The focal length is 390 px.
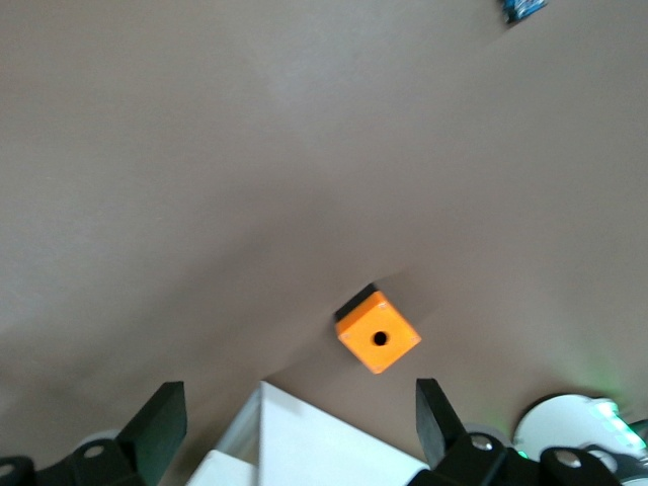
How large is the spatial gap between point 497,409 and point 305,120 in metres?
0.53

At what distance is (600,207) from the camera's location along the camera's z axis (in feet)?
1.76

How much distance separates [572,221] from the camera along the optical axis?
1.767 ft

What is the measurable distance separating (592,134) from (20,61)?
683mm

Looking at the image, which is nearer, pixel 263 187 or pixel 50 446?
pixel 263 187

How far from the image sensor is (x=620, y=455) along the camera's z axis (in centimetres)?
52.5

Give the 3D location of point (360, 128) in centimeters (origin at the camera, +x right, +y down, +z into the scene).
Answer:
(4.2, -14.1, 47.4)

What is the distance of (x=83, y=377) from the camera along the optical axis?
20.80 inches

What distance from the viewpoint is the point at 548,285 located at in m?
0.56

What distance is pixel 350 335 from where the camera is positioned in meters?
0.48

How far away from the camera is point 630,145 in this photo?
516 millimetres

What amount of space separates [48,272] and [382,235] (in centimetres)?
42.5

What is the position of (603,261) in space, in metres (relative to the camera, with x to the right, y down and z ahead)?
(0.402, 0.025, 0.562)

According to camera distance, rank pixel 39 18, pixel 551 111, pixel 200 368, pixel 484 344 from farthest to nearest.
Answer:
pixel 484 344, pixel 200 368, pixel 551 111, pixel 39 18

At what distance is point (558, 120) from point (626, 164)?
0.12 m

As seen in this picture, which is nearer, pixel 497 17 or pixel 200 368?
pixel 497 17

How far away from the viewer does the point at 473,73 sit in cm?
46.9
